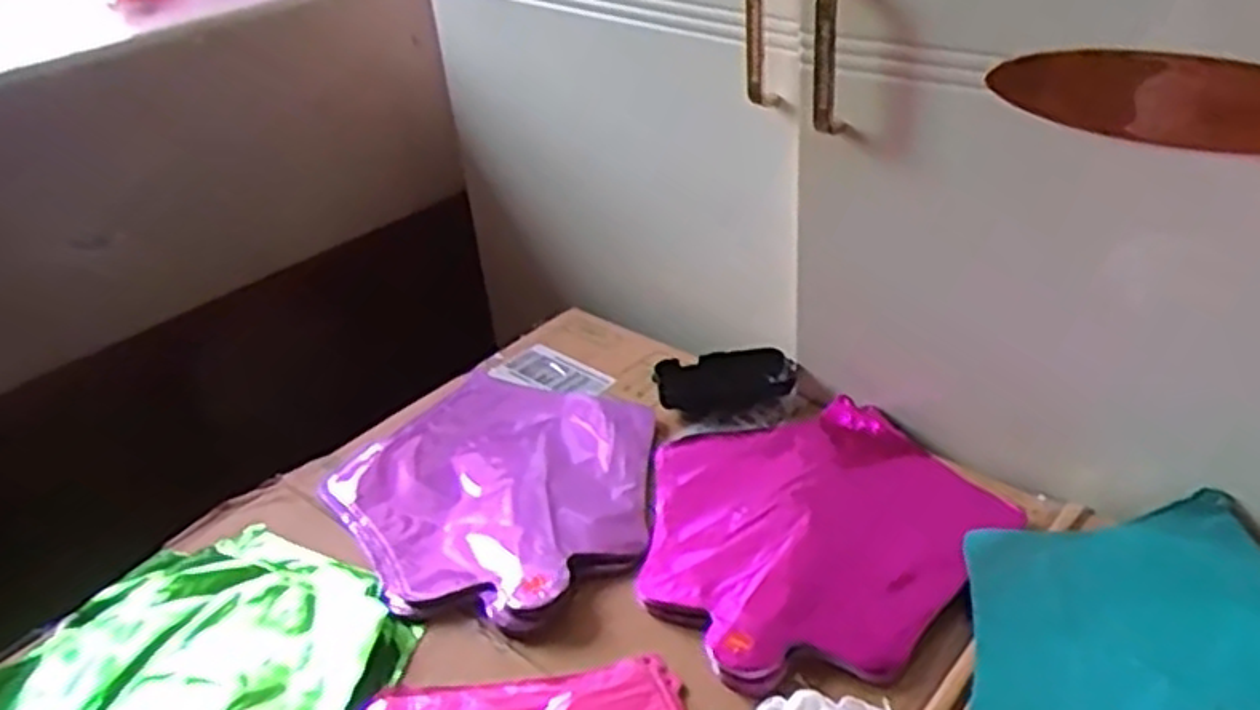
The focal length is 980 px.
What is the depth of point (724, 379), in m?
0.781
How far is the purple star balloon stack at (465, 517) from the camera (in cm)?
70.8
